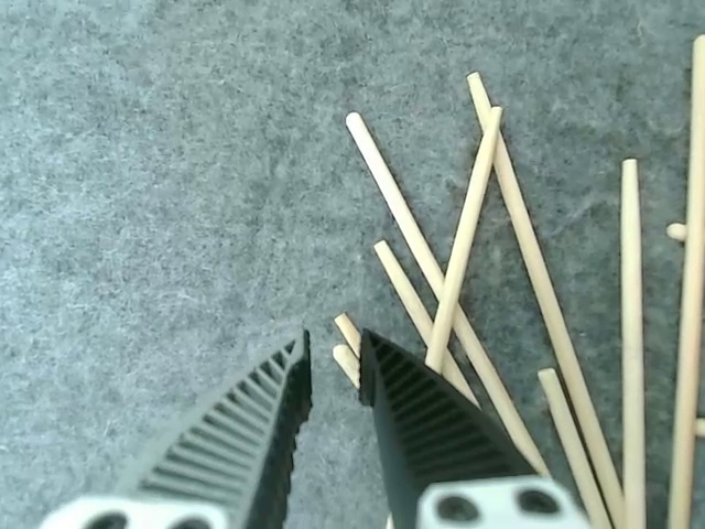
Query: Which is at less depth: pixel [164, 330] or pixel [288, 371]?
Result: pixel [288, 371]
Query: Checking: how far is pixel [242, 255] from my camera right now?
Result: 176 millimetres
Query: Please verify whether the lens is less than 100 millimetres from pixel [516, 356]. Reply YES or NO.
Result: NO
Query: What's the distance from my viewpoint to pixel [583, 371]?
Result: 170 millimetres
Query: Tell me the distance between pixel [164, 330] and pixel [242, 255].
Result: 38 millimetres
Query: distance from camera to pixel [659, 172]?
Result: 176 millimetres
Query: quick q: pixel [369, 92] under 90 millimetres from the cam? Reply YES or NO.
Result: NO
